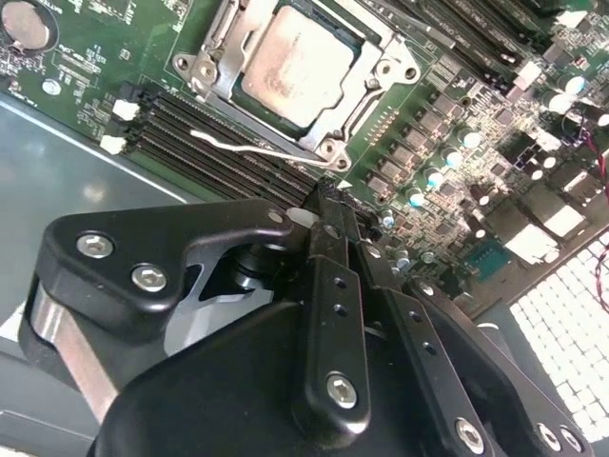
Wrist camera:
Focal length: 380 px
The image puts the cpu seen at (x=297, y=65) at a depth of 0.172 metres.
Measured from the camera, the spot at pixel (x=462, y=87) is 0.182 metres away.
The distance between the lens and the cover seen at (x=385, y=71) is 0.174 metres.
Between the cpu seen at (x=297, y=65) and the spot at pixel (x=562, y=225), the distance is 0.154 metres.
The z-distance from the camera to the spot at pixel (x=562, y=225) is 0.189 metres.
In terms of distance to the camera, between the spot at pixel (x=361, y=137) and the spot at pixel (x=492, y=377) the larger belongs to the spot at pixel (x=361, y=137).
